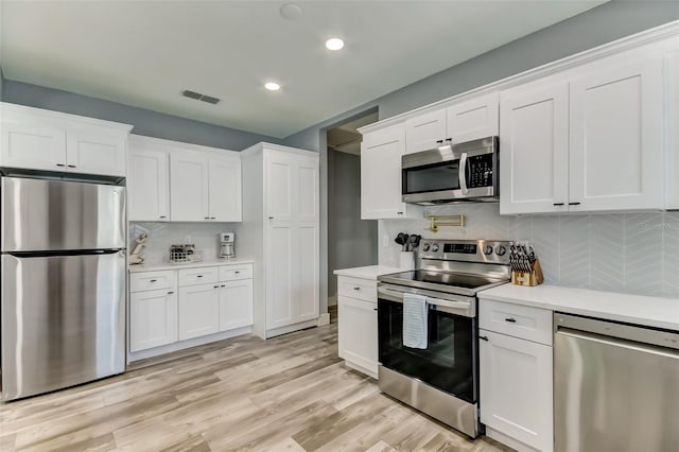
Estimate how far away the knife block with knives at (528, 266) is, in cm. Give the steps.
Edges: (526, 242), (526, 286)
Physical size ≈ 31.0 cm
Size in the image = 286 − 242 = 44 px
Focal length ≈ 320 px
Distance from the camera = focal length × physical size / size in the image = 320 × 31.0 / 44 = 225.5 cm
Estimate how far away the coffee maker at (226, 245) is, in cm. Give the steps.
Edges: (227, 232), (227, 258)
Physical size ≈ 36.6 cm
Size in the image = 258 − 232 = 26 px
Distance from the camera = focal length × physical size / size in the image = 320 × 36.6 / 26 = 450.5 cm
